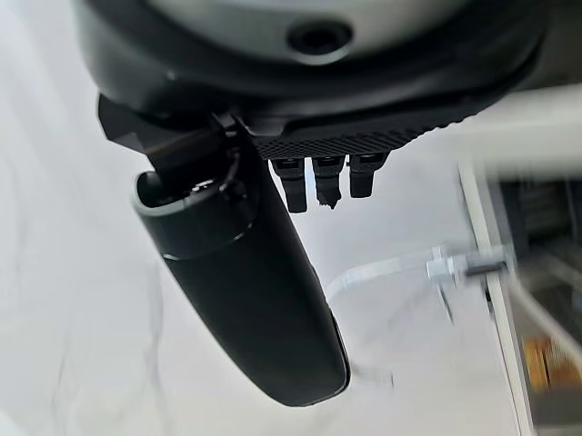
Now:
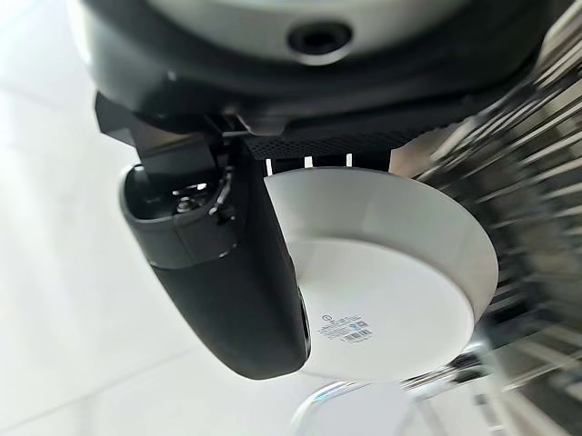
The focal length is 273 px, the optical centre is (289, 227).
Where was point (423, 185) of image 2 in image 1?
moved
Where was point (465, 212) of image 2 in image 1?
moved
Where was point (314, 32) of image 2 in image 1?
on the gripper
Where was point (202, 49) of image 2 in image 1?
on the gripper
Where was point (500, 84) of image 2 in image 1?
on the gripper
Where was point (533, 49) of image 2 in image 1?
on the gripper
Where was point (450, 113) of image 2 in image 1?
on the gripper
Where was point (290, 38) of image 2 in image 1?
on the gripper
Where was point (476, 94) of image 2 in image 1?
on the gripper
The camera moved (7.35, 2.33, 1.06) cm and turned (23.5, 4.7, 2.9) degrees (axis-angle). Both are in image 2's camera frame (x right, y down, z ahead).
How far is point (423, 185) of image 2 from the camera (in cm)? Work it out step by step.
In image 1: it moved, so can't triangulate
Estimated depth ≈ 13.0 cm
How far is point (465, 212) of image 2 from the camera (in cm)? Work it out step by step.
In image 1: it moved, so can't triangulate
Estimated depth ≈ 13.6 cm
